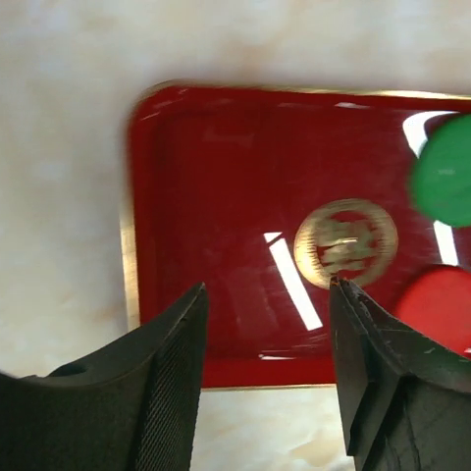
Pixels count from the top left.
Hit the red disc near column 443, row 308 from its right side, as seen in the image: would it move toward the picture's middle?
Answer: yes
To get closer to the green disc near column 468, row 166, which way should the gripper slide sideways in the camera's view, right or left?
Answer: right
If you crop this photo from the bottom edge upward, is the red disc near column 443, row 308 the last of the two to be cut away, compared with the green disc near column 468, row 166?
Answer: no
